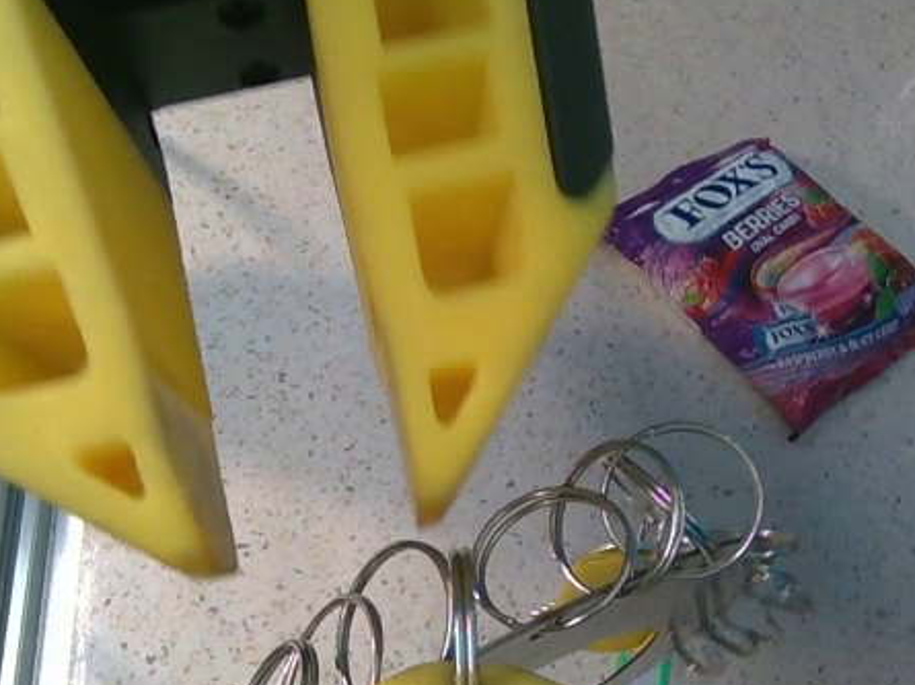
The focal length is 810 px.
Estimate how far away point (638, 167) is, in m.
0.48
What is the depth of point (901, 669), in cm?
35.2
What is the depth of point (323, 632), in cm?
33.8
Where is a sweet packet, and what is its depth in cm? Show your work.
Location: (796, 289)
Edges: (681, 169), (879, 373)
Size in pixels = √((879 - 681)² + (373 - 169)²) = 284 px
True size ≈ 15.9 cm
Distance = focal length · true size / size in pixels = 810 · 15.9 / 284 = 45.3 cm
